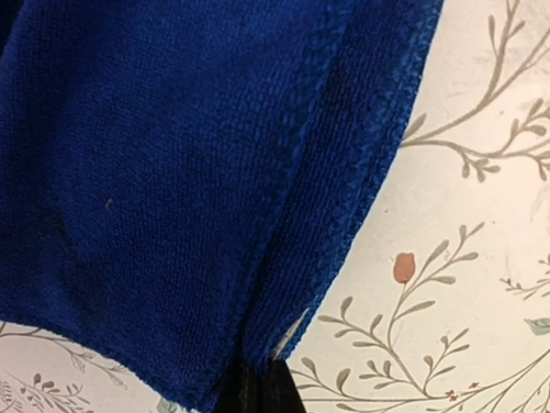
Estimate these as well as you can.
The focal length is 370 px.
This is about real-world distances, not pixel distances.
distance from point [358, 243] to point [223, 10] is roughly 3 in
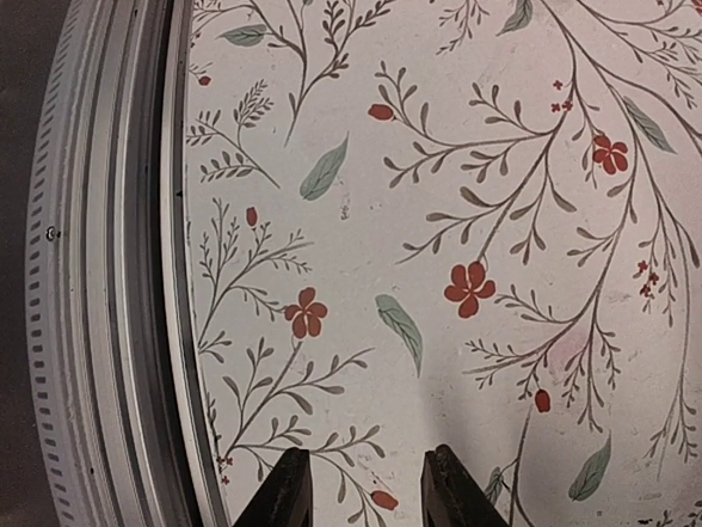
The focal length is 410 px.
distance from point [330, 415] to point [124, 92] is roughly 9 in
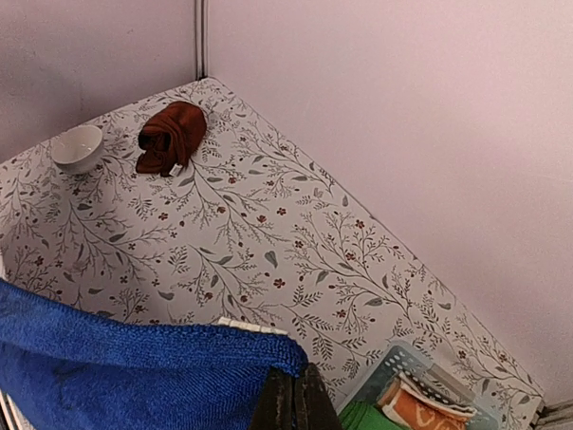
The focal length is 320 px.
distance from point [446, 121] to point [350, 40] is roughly 8 in
